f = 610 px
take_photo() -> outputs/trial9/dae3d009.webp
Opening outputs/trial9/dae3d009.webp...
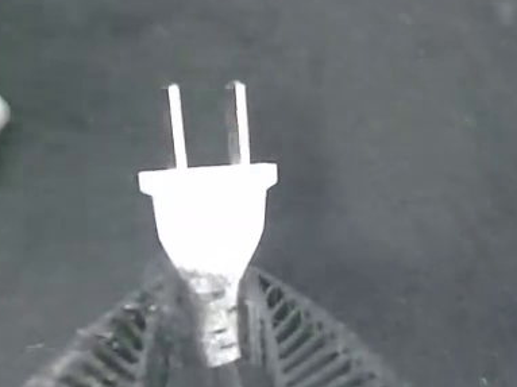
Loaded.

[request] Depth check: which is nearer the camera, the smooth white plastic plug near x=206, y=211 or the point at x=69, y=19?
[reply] the smooth white plastic plug near x=206, y=211
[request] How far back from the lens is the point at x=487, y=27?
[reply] 15.6 cm
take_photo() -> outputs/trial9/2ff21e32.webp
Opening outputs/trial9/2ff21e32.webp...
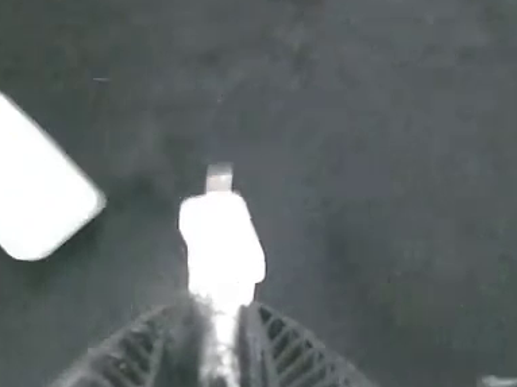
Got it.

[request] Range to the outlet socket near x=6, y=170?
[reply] 19.3 cm
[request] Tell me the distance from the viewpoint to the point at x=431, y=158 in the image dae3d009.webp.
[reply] 15.8 cm
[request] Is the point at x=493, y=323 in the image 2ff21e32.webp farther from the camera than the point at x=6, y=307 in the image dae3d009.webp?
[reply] yes
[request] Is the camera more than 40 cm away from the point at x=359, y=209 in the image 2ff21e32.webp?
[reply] no
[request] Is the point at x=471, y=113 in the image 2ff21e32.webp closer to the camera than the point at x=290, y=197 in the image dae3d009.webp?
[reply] no
